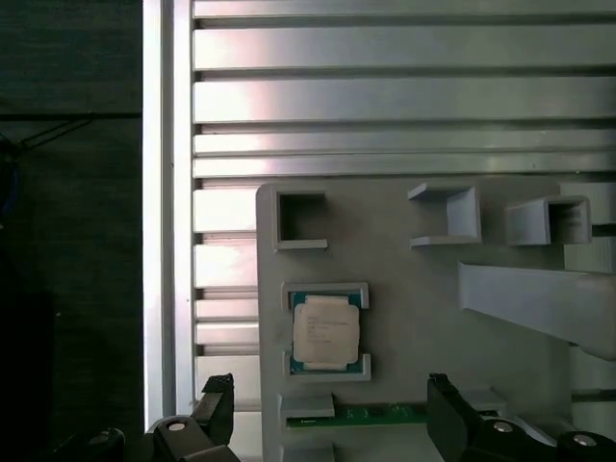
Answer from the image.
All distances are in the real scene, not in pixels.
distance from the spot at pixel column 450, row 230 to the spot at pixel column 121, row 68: 120.5 cm
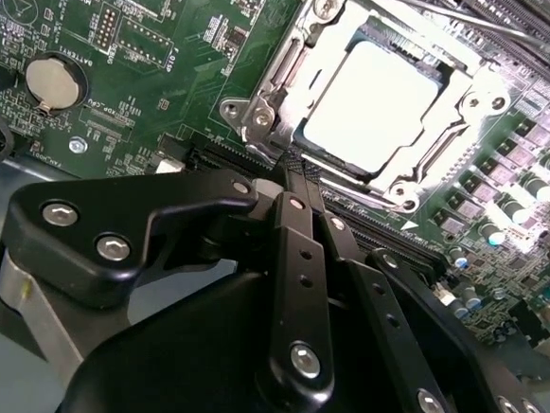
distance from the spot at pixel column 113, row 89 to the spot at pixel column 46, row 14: 3.4 cm
